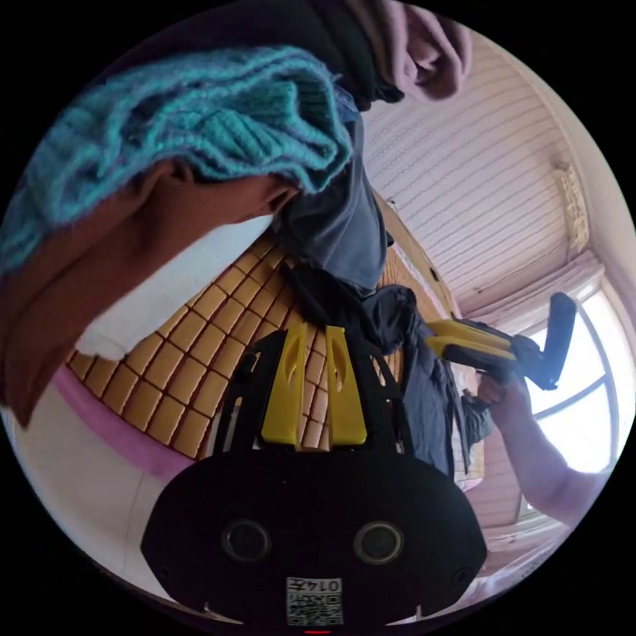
> Range to the surface at [287, 281]? Round it.
12 inches.
> Distance from camera to the surface at [317, 311] minus distance to the surface at [248, 415]: what is it? Round it.
9 inches.
> Let me know the depth of the surface at [206, 206]. Round it.
3 inches.
> between the surface at [284, 267] and the surface at [168, 225] which is further from camera
The surface at [284, 267].
> How far away does the surface at [200, 220] sit from the point where this was shot? Round it.
3 inches.
